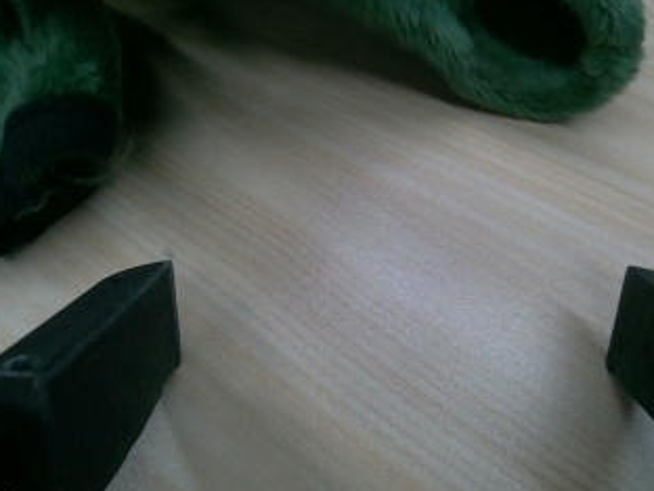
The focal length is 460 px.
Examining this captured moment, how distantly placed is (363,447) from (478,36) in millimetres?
111

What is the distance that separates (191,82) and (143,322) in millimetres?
92

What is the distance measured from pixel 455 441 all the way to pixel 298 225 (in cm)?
6.0

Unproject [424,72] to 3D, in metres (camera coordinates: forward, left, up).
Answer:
(0.137, -0.030, 0.053)

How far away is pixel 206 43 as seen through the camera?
14.7 cm

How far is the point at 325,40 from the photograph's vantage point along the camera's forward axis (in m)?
0.145

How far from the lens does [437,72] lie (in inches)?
5.39

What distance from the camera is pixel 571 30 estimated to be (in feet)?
0.411

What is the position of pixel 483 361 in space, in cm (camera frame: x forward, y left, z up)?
(9.7, -3.4, -2.5)

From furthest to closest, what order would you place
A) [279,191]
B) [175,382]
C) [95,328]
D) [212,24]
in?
[212,24] → [279,191] → [175,382] → [95,328]

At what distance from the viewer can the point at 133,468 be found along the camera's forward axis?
90 mm

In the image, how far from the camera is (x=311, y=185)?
0.120 meters

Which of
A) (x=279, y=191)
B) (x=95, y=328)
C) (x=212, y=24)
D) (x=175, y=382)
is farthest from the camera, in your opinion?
(x=212, y=24)

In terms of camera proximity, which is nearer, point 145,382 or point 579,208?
point 145,382

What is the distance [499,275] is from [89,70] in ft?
0.339

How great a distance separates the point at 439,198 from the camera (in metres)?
0.116

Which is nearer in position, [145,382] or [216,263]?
[145,382]

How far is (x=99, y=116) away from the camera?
102 mm

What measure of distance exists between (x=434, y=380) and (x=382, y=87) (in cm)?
8.6

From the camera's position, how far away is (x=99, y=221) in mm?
117

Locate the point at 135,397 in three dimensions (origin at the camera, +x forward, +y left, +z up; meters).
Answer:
(0.071, 0.029, -0.023)

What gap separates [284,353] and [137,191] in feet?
0.193

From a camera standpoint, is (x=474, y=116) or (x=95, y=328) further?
(x=474, y=116)
